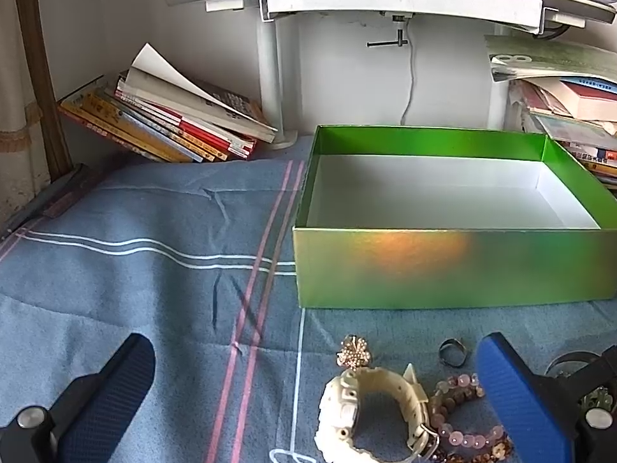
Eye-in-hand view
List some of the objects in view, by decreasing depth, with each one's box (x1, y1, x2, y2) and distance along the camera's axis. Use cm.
- book: [115, 81, 254, 159]; 50.9 cm
- book: [121, 45, 276, 142]; 44.6 cm

